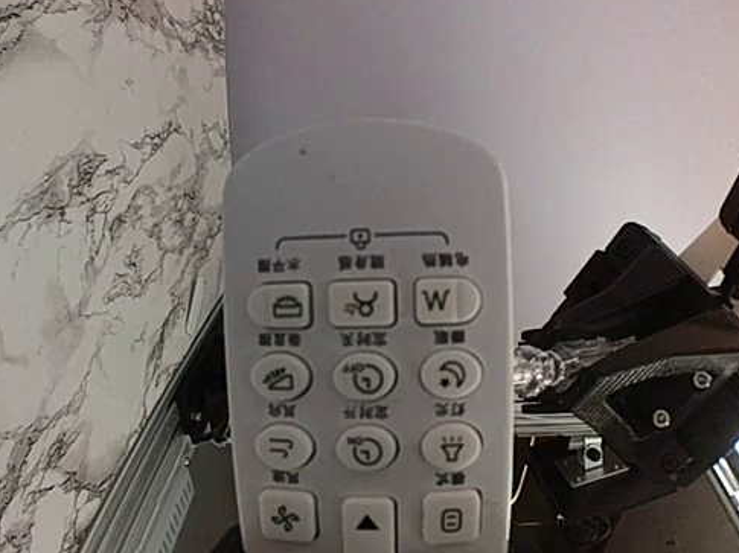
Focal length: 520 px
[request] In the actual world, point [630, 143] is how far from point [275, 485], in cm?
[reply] 70.3 centimeters
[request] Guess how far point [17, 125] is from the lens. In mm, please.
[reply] 224 millimeters
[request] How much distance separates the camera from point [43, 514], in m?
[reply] 0.237 meters
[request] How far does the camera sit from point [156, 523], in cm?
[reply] 38.6 centimeters
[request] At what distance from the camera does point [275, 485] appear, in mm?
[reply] 77 millimeters
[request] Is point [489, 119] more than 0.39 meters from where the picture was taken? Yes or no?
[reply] yes
